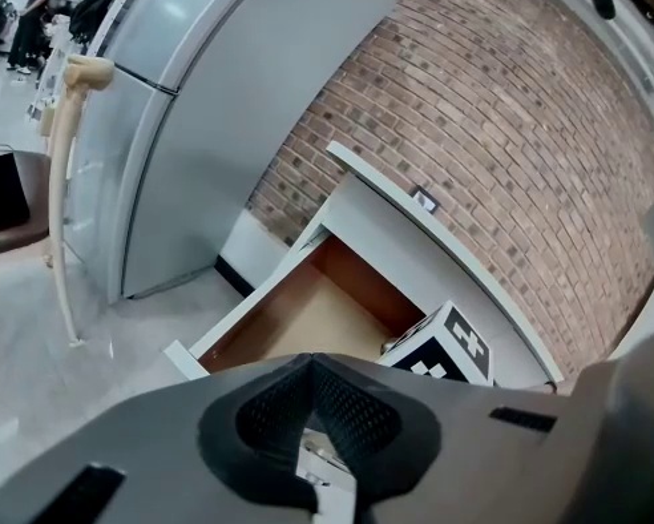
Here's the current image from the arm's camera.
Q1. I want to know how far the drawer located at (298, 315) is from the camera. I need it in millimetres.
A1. ~347 millimetres.

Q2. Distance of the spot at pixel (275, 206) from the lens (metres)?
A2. ~0.856 metres.

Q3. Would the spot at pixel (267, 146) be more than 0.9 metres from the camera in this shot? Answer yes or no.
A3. No.

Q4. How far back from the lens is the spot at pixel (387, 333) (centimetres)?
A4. ~39.9 centimetres.

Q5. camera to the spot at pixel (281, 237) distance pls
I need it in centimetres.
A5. ~88.7 centimetres.

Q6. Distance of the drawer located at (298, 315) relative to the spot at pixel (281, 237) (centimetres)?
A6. ~59.9 centimetres.

